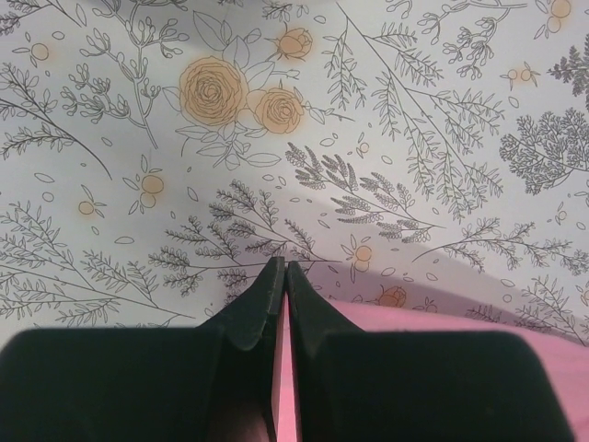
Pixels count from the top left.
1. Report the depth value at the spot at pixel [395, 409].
Around 29 mm
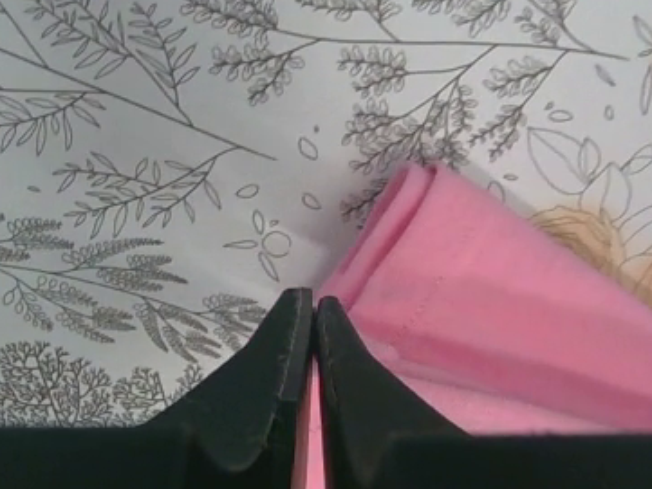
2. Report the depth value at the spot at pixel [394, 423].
Around 82 mm
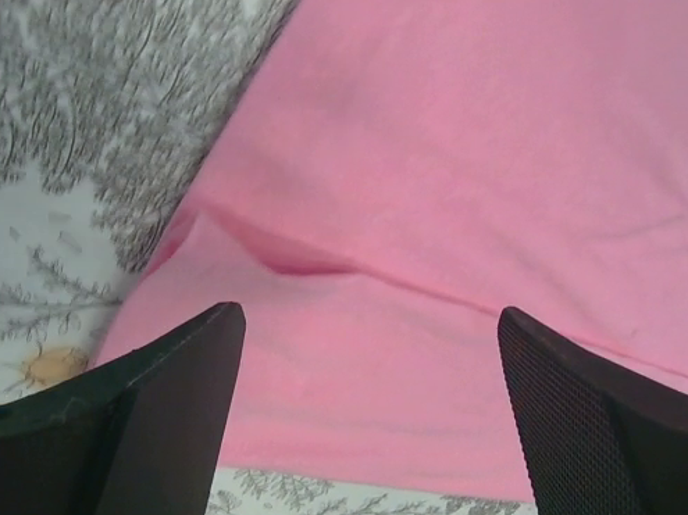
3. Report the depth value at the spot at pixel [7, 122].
Around 162 mm
